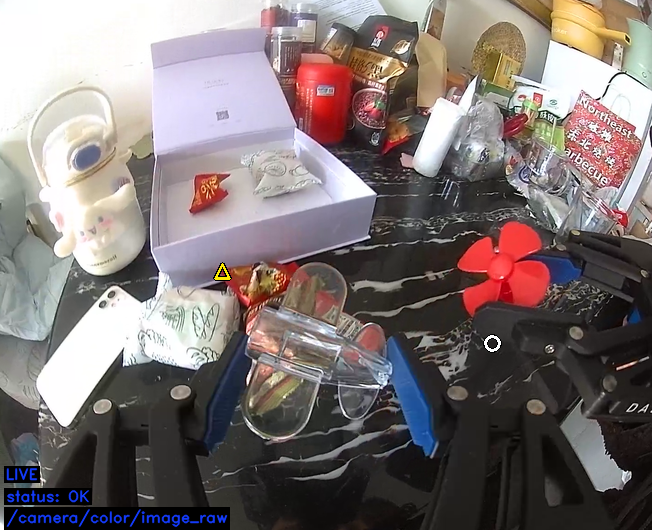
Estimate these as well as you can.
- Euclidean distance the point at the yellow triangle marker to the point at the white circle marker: 10.2 inches
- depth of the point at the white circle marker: 9.1 inches
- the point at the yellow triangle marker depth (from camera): 9.0 inches
